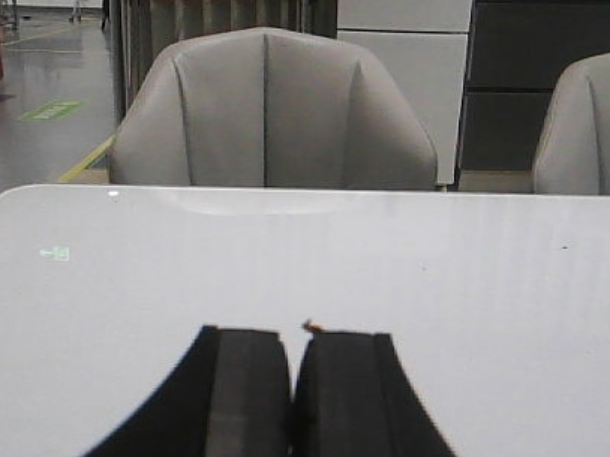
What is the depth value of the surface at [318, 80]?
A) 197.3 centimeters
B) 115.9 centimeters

B

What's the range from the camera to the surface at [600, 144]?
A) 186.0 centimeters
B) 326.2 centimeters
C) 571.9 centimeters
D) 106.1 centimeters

D

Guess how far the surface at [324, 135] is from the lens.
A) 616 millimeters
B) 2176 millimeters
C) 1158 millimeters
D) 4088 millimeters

C

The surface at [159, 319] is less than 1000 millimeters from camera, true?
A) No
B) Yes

B

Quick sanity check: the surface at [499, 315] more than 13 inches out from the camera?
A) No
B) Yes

B

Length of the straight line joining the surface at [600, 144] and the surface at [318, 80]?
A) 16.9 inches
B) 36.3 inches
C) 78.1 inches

A

